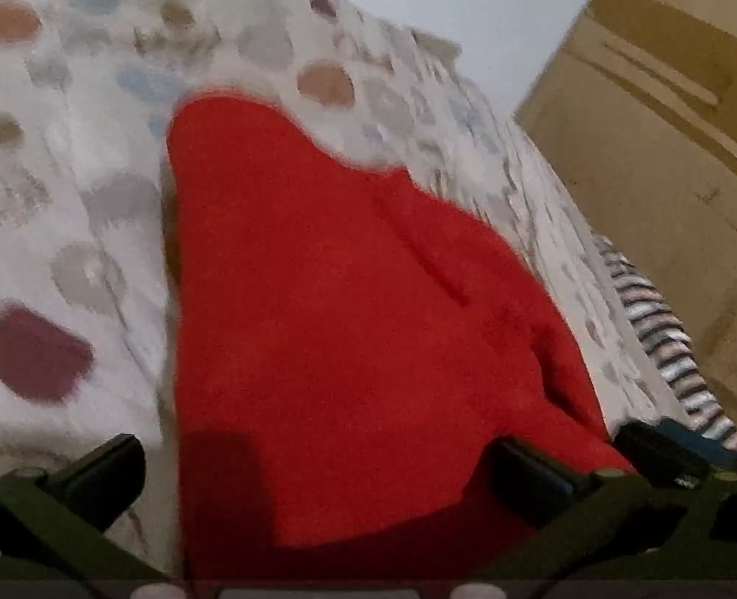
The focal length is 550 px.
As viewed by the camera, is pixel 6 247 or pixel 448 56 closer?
pixel 6 247

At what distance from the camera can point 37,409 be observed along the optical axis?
15.9cm

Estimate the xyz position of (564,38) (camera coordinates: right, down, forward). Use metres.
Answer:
(0.605, -0.783, 1.438)

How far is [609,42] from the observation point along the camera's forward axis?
126.2 cm

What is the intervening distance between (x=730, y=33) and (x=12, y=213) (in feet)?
4.36

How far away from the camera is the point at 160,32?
419 mm

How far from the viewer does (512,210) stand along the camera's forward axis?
59.8cm

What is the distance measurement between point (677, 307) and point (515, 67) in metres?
0.89

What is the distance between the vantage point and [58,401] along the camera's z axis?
166 mm

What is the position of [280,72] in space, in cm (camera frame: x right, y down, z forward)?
(-8.0, -21.3, 47.5)

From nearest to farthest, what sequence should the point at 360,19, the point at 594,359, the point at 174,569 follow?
the point at 174,569
the point at 594,359
the point at 360,19

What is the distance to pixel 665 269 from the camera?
39.40 inches

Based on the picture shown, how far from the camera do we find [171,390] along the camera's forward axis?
200mm

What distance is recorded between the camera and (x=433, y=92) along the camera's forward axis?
651 mm

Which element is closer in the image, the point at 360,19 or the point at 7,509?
the point at 7,509

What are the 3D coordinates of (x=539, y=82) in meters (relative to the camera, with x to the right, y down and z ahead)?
(0.529, -0.654, 1.505)

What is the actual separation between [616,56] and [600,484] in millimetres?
1460

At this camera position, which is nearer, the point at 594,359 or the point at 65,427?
the point at 65,427

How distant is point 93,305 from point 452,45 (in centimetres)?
122.2

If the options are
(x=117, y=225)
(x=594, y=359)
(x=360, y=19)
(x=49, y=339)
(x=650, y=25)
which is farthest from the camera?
(x=650, y=25)

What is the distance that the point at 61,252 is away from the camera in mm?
215

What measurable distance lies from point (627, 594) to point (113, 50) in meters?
0.46

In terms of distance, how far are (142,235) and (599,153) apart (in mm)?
1249
